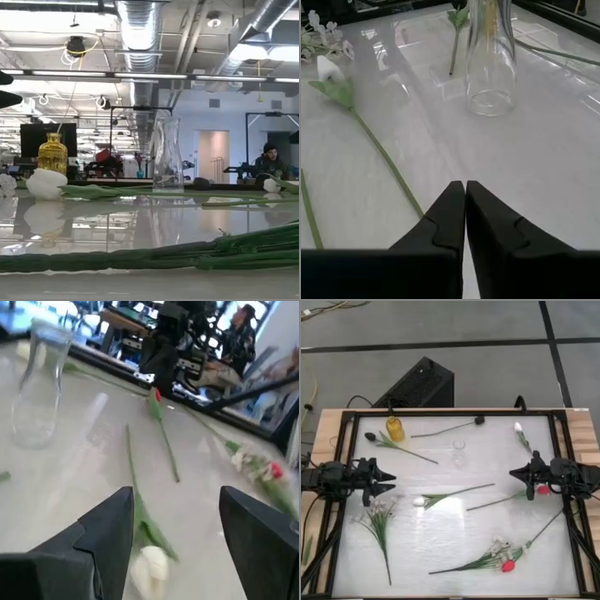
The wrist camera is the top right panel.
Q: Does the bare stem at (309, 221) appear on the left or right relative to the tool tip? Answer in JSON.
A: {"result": "left"}
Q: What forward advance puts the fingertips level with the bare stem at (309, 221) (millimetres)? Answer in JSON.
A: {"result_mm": 90}
